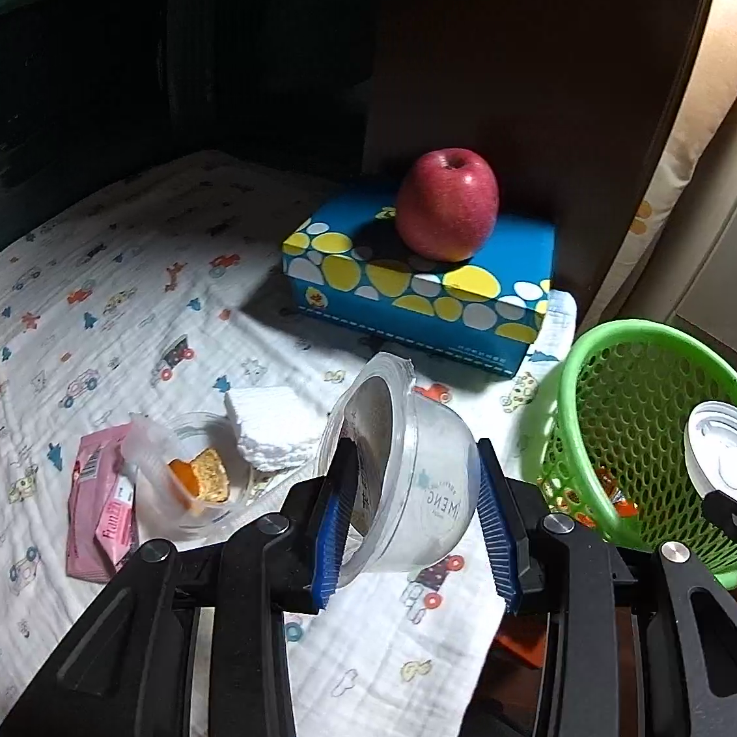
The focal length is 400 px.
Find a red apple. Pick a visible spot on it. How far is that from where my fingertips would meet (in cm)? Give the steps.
Where the fingertips would meet: at (410, 454), depth ~ 13.1 cm
Red apple: at (446, 207), depth ~ 26.9 cm
Ahead = object depth - fingertip depth = 26.9 - 13.1 = 13.8 cm
Right of the fingertips ~ 2.5 cm
Down from the fingertips ~ -13.4 cm
Total distance = sqrt(ahead**2 + right**2 + down**2) = sqrt(13.8**2 + 2.5**2 + (-13.4)**2) = 19.4 cm
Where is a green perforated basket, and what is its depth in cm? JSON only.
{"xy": [631, 387], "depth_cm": 40.2}
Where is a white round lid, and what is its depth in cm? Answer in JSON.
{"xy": [732, 457], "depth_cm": 19.0}
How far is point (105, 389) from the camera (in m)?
0.29
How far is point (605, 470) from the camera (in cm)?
48.4
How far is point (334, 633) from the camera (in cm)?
19.8
